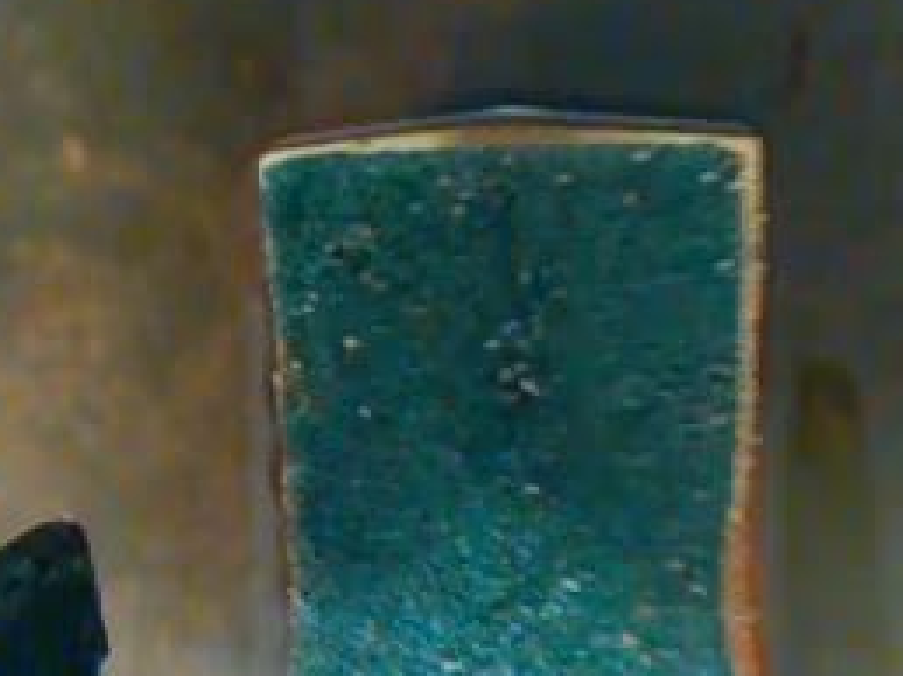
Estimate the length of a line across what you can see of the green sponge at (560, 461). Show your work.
True size ≈ 4.9 cm
Edge pixels: (277, 468), (753, 457)
Apparent size = √((753 - 277)² + (468 - 457)²) = 476 px
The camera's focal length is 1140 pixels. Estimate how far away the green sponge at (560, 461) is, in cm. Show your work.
Distance = focal length · true size / apparent size = 1140 · 4.9 / 476 = 11.7 cm
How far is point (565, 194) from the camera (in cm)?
11.6
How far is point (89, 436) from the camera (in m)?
0.145
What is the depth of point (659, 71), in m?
0.143
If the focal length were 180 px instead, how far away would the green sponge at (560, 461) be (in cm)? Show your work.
Distance = focal length · true size / apparent size = 180 · 4.9 / 476 = 1.9 cm
